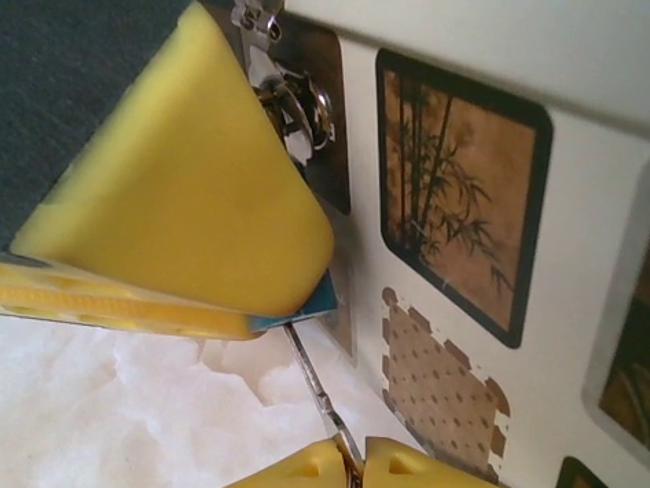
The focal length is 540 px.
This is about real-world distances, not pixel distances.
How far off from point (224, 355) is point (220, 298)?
13.5 cm

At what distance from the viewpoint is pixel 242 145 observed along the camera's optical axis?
2.66 inches

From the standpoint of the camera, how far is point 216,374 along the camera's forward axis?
0.19 meters

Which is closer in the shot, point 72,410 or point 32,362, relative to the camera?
point 72,410

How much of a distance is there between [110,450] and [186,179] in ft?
0.51

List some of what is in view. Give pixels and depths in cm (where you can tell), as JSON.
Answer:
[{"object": "box", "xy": [620, 41]}, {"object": "padlock", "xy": [320, 297], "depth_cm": 8.4}, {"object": "table", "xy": [57, 454], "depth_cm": 18.8}, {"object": "key", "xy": [314, 386]}]

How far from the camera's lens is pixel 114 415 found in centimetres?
19.3

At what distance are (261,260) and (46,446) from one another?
0.17 m

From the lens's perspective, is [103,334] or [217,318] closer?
[217,318]

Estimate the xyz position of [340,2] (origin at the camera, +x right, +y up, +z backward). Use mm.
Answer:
(2, 29, -66)

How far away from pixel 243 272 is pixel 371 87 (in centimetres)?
2.9

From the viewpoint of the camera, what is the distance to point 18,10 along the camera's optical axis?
58 mm

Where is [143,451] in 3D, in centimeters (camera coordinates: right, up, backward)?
(-6.1, -7.0, -18.1)

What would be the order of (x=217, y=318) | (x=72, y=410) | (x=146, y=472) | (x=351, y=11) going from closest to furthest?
(x=351, y=11), (x=217, y=318), (x=146, y=472), (x=72, y=410)

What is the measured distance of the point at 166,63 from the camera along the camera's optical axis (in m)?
0.06

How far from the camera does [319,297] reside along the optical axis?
3.30 inches

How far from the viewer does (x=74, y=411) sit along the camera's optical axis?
0.652ft

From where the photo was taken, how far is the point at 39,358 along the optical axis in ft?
0.72
